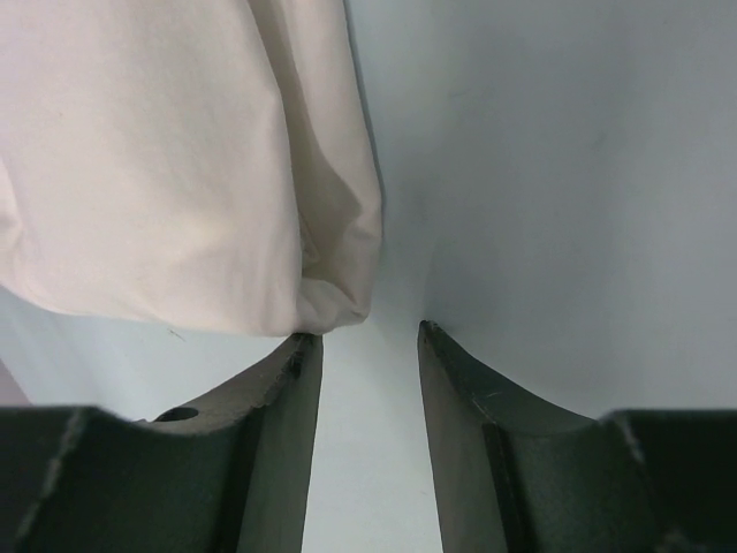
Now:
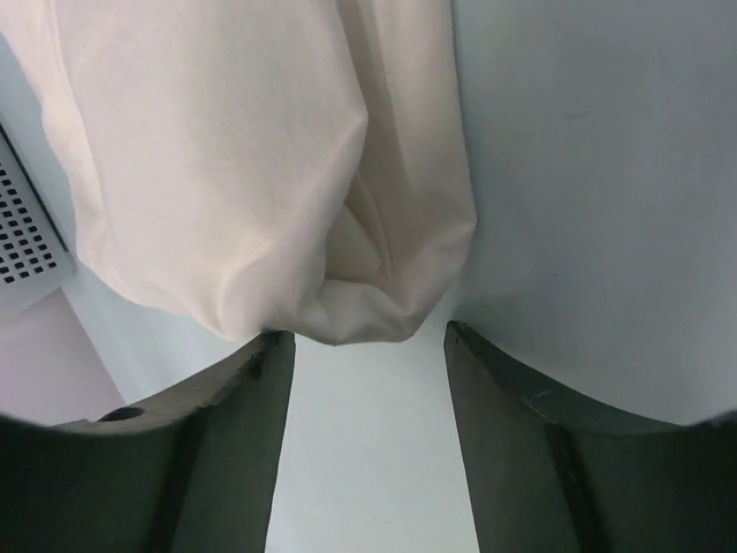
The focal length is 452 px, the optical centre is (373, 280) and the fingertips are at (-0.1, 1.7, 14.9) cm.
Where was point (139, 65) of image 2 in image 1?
[51, 53]
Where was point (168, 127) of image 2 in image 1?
[85, 115]
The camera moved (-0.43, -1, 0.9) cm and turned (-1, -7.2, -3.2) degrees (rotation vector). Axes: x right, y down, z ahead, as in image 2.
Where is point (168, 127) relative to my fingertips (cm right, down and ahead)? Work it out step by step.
Same point in image 1: (85, 115)
Lens distortion: small
Corrected for the turn = (85, 115) rotated by (1, 7.2, 3.2) degrees = (167, 104)
Disparity in y = 104 - 127 = -23 px
Pixels from centre = 104 - 280 = -176 px
Depth = (focal length × move down - pixels from centre × move ahead) / disparity = (452 × (-1) - (-176) × 0.9) / (-23) = (-452 - (-158.4)) / (-23) = -293.6 / (-23) = 12.8 cm
Right of the camera = (x - centre x) × depth / focal length = (168 - 373) × 12.8 / 452 = -5.8 cm
Down from the camera = (y - centre y) × depth / focal length = (127 - 280) × 12.8 / 452 = -4.3 cm
Offset = (right, down, depth) - fingertips = (-5.8, -4.3, 12.8) - (-0.1, 1.7, 14.9) = (-5.7, -6.0, -2.1) cm
Between the fingers? no
